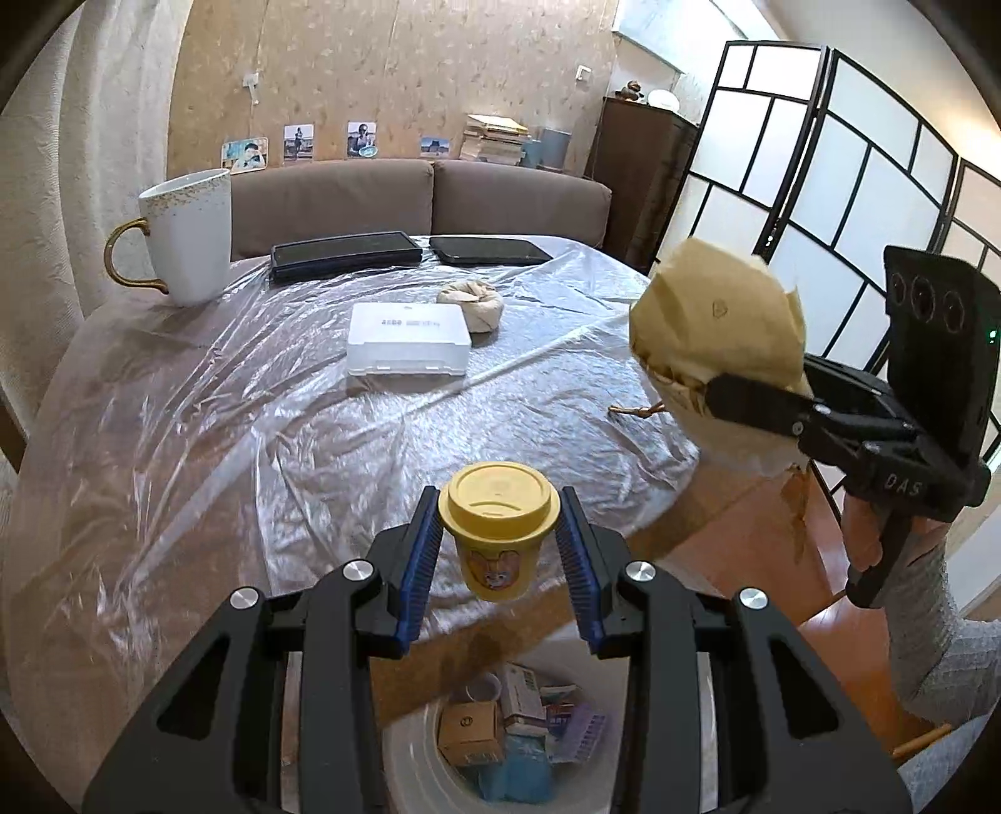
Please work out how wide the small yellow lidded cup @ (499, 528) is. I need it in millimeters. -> 34 millimeters.
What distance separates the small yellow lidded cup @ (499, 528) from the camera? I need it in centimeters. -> 10.3 centimeters.
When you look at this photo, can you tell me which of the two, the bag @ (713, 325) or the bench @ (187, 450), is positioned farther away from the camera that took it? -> The bench.
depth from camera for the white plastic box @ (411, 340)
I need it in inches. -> 8.8 inches.
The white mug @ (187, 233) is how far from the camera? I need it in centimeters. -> 20.7 centimeters.
